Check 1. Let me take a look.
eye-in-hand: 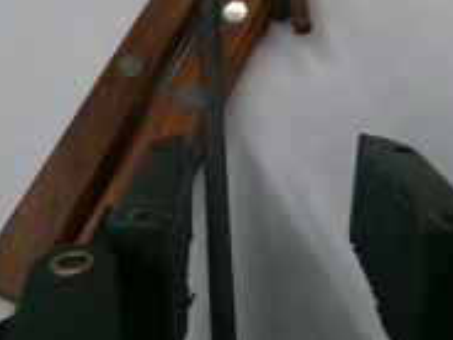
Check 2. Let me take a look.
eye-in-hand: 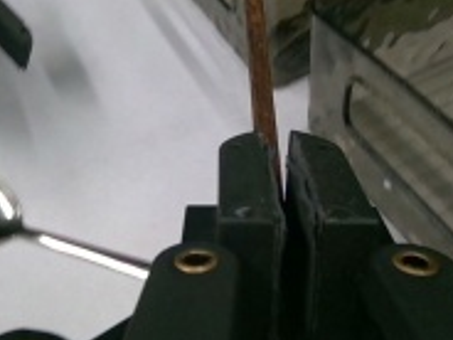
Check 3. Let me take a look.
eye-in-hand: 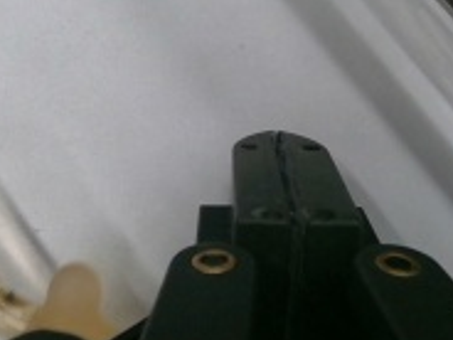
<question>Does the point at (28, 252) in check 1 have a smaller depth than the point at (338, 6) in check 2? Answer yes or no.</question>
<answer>yes</answer>
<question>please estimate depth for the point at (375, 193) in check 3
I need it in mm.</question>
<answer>114 millimeters</answer>
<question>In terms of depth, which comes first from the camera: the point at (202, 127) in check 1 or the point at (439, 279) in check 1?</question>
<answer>the point at (439, 279) in check 1</answer>
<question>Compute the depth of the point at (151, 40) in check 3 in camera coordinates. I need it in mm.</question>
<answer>114 millimeters</answer>
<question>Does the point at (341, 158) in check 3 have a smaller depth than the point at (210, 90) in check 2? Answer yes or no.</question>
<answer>yes</answer>
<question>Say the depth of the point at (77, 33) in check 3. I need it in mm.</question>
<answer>112 millimeters</answer>
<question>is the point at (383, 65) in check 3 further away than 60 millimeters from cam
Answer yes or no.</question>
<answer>yes</answer>
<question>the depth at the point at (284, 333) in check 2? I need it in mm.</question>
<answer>86 millimeters</answer>
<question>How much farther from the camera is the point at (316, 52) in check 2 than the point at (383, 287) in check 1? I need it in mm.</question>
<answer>147 millimeters</answer>
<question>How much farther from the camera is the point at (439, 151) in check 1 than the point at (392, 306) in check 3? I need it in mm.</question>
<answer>65 millimeters</answer>
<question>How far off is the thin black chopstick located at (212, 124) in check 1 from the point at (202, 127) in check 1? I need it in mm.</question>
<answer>3 millimeters</answer>
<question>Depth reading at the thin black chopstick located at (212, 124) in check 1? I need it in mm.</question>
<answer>125 millimeters</answer>
